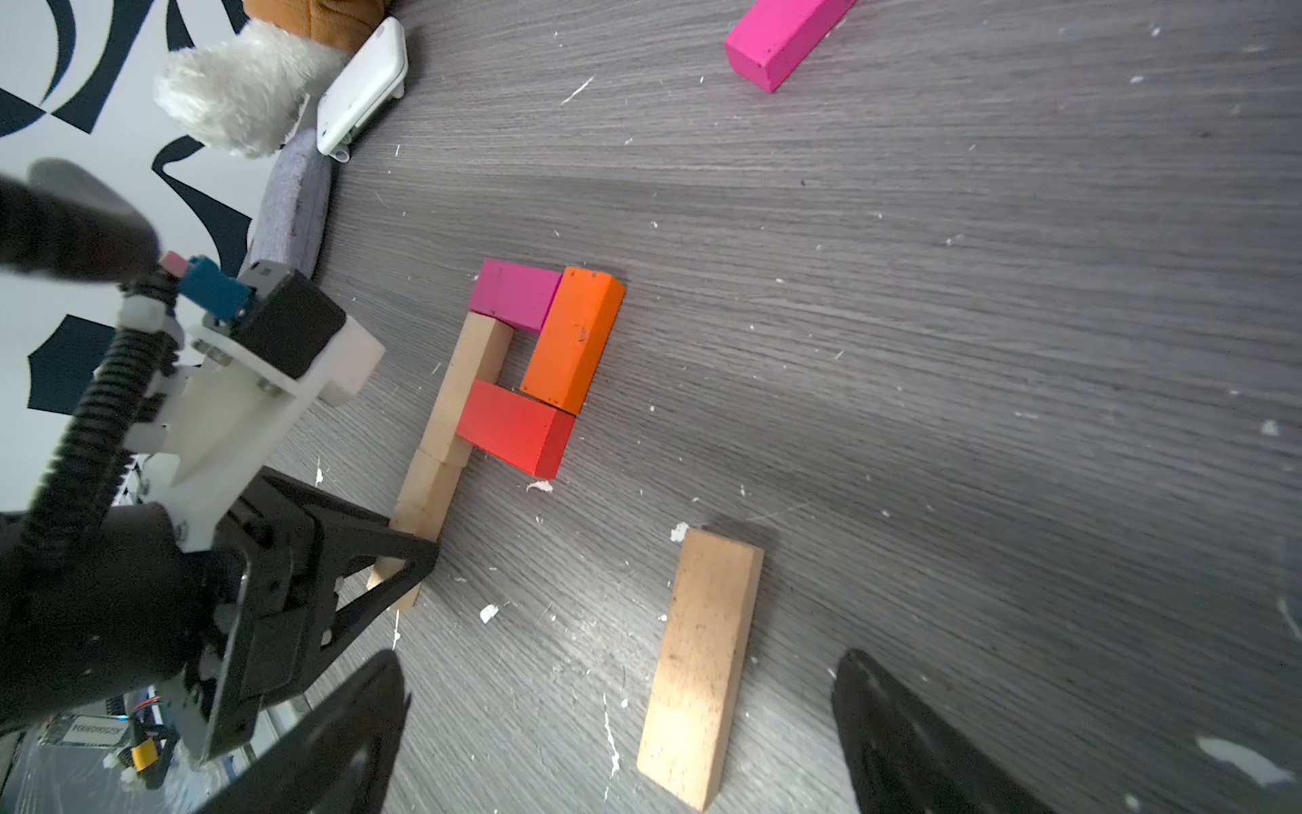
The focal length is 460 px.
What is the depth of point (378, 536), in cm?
19.7
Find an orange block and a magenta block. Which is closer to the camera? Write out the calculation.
Orange block: at (590, 292), depth: about 20.6 cm
Magenta block: at (513, 295), depth: about 23.4 cm
Depths: 20.6 < 23.4
Closer to the camera: orange block
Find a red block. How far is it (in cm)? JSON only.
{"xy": [517, 428], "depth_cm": 21.1}
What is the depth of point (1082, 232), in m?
0.131
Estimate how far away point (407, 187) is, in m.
0.349
